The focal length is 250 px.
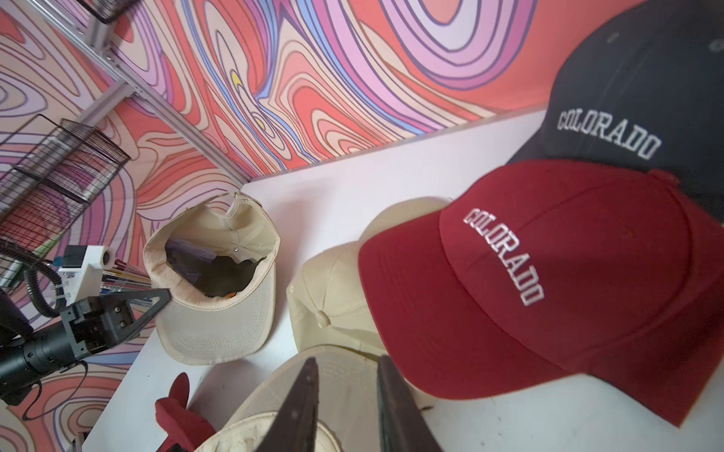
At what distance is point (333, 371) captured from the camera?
273 mm

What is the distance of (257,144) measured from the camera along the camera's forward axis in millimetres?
727

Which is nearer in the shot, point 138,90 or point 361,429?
point 361,429

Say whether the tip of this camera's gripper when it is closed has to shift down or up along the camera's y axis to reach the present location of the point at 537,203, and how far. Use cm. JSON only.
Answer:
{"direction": "up", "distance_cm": 6.6}

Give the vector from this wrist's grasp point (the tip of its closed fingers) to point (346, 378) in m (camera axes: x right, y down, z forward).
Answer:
(-0.004, 0.095, 0.163)

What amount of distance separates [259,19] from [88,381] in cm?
85.0

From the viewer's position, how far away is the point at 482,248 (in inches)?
7.75

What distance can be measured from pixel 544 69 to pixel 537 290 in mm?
320

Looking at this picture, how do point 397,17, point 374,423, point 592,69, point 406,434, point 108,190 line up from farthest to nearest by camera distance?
1. point 108,190
2. point 397,17
3. point 592,69
4. point 374,423
5. point 406,434

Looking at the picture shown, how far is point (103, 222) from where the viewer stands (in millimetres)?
635

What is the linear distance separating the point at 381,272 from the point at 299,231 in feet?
1.05

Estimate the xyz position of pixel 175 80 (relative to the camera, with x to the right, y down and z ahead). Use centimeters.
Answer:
(-44.0, -34.1, 63.8)

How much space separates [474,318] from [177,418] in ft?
1.05

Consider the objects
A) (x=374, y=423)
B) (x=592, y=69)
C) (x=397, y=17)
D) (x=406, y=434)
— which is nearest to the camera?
(x=406, y=434)

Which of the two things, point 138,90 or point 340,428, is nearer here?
point 340,428

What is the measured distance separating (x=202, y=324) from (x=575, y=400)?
0.45 m

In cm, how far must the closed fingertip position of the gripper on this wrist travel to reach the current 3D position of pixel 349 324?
14.8

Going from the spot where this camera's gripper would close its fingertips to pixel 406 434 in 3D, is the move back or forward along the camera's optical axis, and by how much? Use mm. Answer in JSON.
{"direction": "back", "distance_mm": 35}

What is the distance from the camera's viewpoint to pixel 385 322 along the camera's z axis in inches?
8.01

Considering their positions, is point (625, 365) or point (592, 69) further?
point (592, 69)

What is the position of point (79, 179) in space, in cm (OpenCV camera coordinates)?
(-62.3, -10.0, 58.3)

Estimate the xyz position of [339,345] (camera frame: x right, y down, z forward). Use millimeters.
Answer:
(-12, 134, 302)

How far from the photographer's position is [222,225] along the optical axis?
1.496 feet

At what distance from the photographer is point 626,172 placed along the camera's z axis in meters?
0.18

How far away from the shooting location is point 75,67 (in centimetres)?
60.0

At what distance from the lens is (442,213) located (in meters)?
0.27
